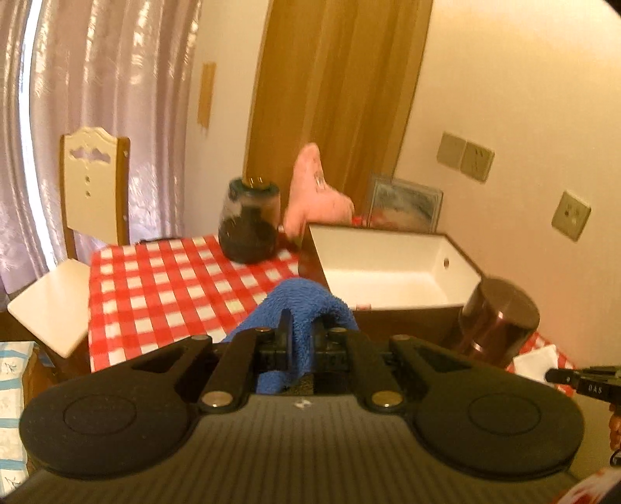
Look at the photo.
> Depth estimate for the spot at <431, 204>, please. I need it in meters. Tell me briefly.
Measured from the camera, the spot at <431, 204> is 0.749 m away.
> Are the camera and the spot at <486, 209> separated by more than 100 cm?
no
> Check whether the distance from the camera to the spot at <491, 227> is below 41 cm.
no
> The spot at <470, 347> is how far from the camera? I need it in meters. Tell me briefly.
Measured from the camera, the spot at <470, 347> is 0.310 m away.
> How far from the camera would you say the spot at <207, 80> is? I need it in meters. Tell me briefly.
Relative to the camera, the spot at <207, 80> sits at a depth of 0.796 m.
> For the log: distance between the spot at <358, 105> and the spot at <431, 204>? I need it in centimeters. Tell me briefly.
The distance separating the spot at <358, 105> and the spot at <431, 204> is roughly 33.6 cm.
